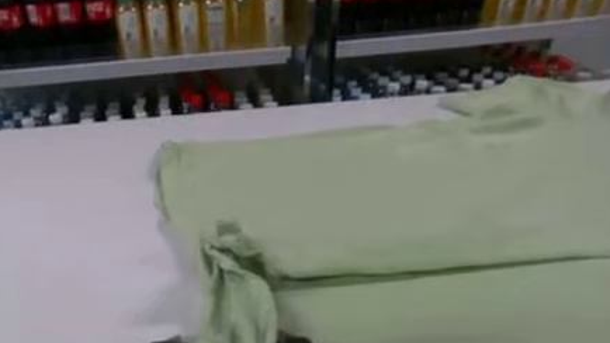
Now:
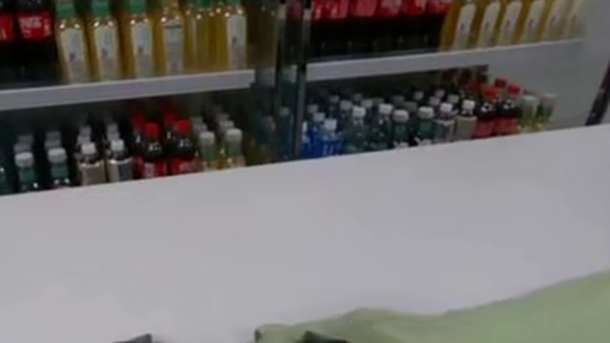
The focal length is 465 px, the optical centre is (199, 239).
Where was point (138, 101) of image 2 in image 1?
[187, 76]
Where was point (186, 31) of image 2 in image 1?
[228, 12]
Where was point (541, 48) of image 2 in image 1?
[598, 22]
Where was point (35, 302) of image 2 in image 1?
[55, 179]
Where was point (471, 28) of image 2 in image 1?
[516, 3]
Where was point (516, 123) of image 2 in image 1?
hidden
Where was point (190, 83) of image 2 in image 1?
[231, 59]
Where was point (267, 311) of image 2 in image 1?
[194, 187]
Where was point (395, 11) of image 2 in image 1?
out of view
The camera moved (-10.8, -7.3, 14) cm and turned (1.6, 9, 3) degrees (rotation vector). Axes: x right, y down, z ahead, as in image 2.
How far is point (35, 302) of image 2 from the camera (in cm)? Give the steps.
Same point in image 1: (55, 179)
Lens distortion: small
Corrected for the turn = (55, 179) rotated by (-1.6, -9, -3) degrees = (-32, 199)
Parallax in y = 199 − 302 = -103 px
Pixels from centre = 199 − 239 = -40 px
Depth = (focal length × move down − pixels from centre × move ahead) / parallax = (465 × (-7.3) − (-40) × 14) / (-103) = (-3394.5 − (-560)) / (-103) = -2834.5 / (-103) = 27.5 cm
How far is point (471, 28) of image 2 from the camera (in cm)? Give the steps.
Same point in image 1: (516, 3)
Lens distortion: small
Corrected for the turn = (516, 3) rotated by (-1.6, -9, -3) degrees = (405, 25)
Parallax in x = 405 − 471 = -66 px
Pixels from centre = 405 − 199 = 206 px
Depth = (focal length × move right − pixels from centre × move ahead) / parallax = (465 × (-10.8) − 206 × 14) / (-66) = (-5022 − 2884) / (-66) = -7906 / (-66) = 119.8 cm
